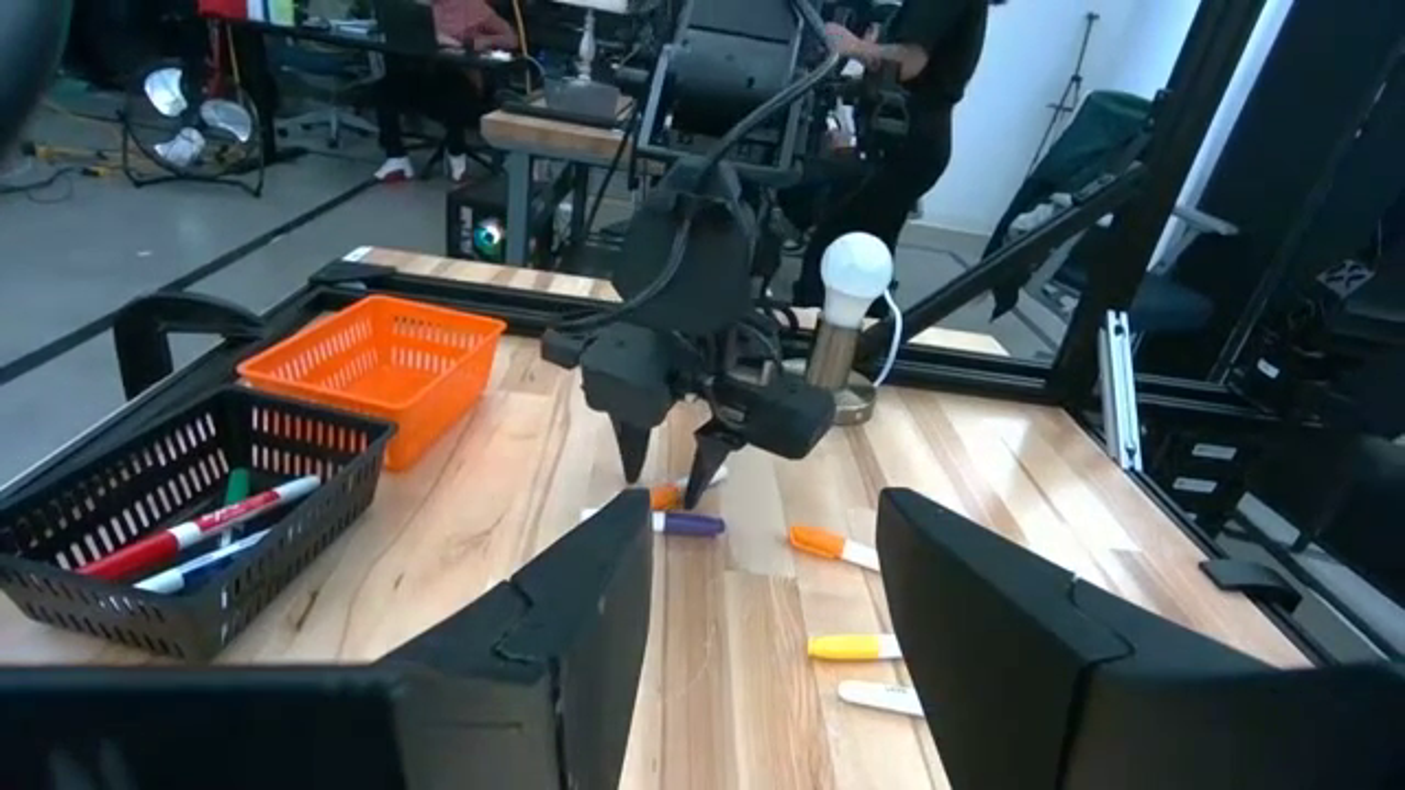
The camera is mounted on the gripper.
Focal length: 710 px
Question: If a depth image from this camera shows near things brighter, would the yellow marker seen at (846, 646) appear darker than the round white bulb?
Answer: no

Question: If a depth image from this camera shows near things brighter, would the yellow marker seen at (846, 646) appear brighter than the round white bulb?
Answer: yes

